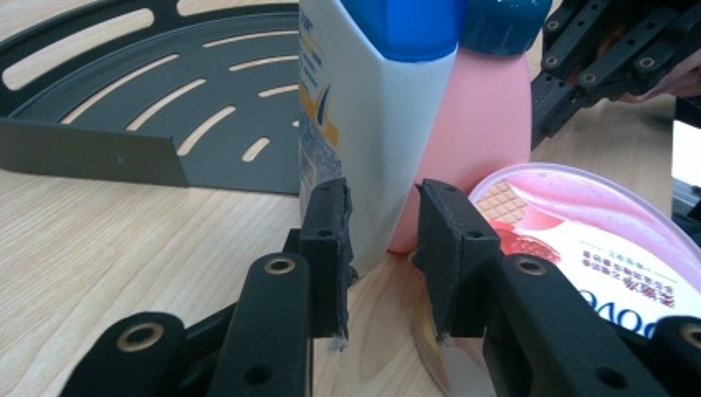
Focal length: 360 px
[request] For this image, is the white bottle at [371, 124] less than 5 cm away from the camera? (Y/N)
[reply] N.
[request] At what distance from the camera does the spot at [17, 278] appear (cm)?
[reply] Close to 16.9 cm.
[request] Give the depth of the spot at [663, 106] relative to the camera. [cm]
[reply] It's 32.4 cm away.
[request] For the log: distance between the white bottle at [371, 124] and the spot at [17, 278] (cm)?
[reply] That's roughly 18.9 cm.
